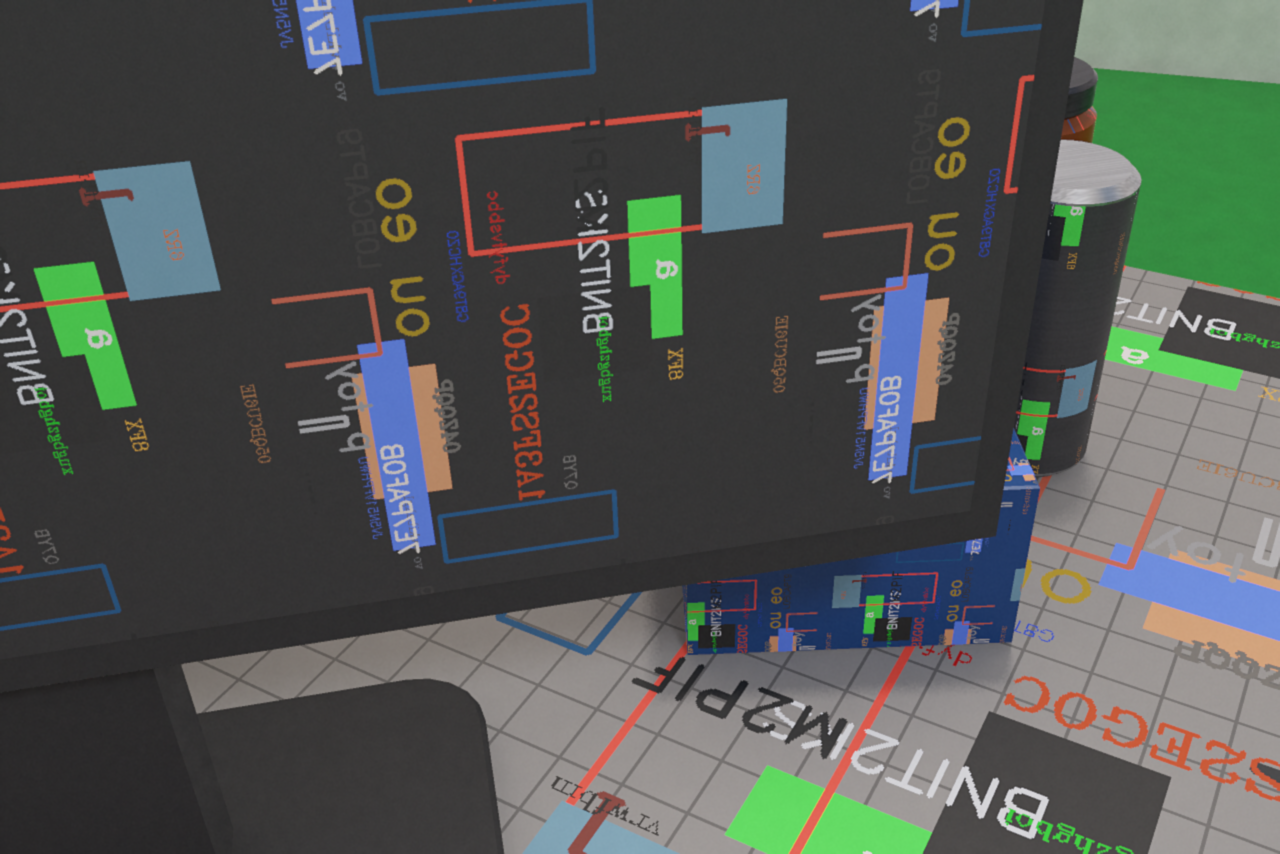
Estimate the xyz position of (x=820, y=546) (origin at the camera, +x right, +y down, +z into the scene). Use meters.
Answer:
(0.048, 0.032, 0.355)

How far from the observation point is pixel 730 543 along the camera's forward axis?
1.139 feet

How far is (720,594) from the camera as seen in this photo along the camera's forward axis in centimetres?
47.3

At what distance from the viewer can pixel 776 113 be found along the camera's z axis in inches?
11.07

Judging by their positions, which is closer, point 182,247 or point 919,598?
point 182,247

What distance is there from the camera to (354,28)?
0.833ft

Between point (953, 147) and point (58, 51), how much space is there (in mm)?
182

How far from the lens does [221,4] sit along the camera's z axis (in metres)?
0.247

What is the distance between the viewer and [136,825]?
377 mm

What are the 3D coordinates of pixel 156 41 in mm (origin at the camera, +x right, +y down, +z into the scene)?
(-90, -71, 248)

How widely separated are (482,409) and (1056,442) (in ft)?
1.064

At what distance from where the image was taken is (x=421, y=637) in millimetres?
503

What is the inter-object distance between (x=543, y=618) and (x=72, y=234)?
0.278 m

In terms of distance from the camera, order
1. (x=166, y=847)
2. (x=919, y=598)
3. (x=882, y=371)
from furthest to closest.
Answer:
(x=919, y=598)
(x=166, y=847)
(x=882, y=371)

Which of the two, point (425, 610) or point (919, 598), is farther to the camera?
point (919, 598)

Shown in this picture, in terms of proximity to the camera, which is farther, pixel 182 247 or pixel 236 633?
pixel 236 633

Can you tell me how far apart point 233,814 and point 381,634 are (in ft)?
0.316

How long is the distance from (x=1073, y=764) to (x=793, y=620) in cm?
10.5

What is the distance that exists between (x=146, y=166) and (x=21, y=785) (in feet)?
0.625

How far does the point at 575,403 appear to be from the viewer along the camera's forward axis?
1.026ft

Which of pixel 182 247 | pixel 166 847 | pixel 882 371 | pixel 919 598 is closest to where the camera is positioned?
pixel 182 247

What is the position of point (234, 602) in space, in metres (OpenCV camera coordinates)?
(-0.099, 0.043, 0.326)

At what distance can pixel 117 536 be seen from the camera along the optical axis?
0.309m
